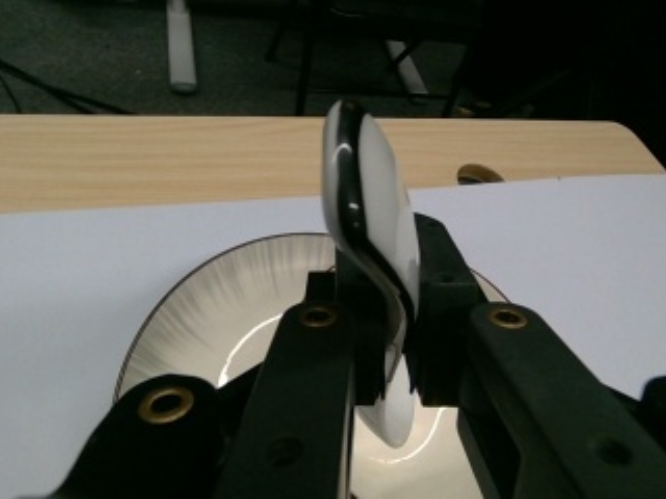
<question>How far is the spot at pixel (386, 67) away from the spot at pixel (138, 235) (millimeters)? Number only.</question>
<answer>1508</answer>
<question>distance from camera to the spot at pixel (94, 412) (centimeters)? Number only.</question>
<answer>21.0</answer>
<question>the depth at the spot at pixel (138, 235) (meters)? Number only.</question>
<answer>0.266</answer>
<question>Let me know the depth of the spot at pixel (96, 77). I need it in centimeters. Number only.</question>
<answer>130.1</answer>
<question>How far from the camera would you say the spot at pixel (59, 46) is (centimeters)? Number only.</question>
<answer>133.7</answer>
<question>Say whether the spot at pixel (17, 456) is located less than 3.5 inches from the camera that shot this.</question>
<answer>Nope.</answer>
